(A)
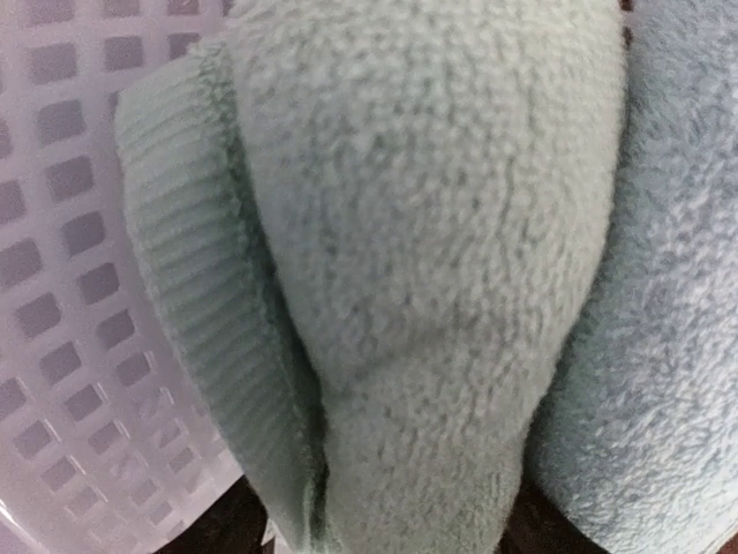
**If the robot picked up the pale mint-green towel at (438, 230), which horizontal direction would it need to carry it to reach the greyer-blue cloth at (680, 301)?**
right

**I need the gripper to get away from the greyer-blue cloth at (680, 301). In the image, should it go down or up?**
down

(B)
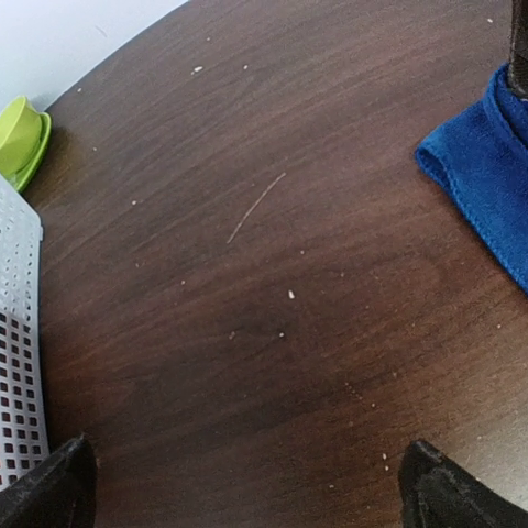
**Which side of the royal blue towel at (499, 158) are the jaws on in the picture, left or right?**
left

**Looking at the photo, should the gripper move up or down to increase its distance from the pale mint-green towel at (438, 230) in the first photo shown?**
down

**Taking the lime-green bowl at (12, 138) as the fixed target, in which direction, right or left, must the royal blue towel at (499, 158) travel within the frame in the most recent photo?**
left

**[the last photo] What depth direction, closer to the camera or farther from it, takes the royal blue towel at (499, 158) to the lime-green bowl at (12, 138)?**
farther

